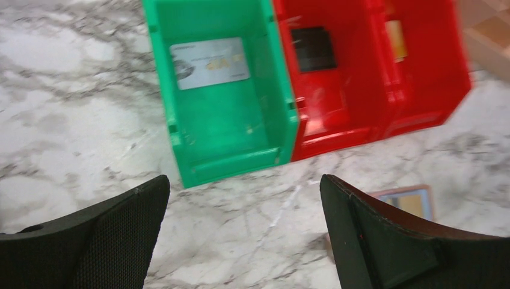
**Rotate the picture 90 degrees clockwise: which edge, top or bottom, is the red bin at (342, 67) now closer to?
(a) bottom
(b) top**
(a) bottom

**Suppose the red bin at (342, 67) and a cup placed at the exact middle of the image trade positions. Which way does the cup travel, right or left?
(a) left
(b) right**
(b) right

